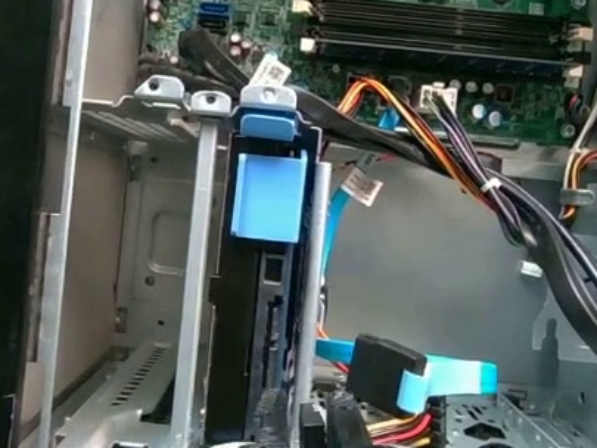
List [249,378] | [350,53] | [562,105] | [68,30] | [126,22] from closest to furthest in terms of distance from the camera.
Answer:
[68,30] → [249,378] → [126,22] → [350,53] → [562,105]

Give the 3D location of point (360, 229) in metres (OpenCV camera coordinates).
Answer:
(0.036, 0.003, 0.342)

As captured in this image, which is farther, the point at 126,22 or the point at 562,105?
the point at 562,105

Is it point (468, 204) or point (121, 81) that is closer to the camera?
point (121, 81)

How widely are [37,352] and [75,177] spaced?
93mm

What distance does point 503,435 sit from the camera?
296 mm

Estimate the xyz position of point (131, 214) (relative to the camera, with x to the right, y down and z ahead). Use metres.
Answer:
(-0.096, -0.006, 0.331)

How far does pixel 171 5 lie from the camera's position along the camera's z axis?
312 millimetres

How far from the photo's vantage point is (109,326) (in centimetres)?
31.3

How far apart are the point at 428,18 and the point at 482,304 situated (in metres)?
0.17

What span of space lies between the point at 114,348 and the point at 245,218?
6.97 inches

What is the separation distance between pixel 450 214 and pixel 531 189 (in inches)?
1.85

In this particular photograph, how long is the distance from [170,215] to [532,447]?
0.22 meters

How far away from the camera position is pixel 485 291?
1.136ft

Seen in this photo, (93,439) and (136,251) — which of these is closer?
(93,439)

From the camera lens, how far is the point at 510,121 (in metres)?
0.32

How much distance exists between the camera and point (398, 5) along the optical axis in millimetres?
311

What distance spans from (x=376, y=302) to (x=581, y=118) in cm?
15.2

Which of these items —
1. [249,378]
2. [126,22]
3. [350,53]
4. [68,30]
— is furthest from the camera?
[350,53]

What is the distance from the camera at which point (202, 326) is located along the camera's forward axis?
191mm

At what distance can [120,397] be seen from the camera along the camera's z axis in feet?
0.78

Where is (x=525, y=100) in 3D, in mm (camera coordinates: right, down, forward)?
(125, -68, 324)

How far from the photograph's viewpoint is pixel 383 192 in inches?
13.41
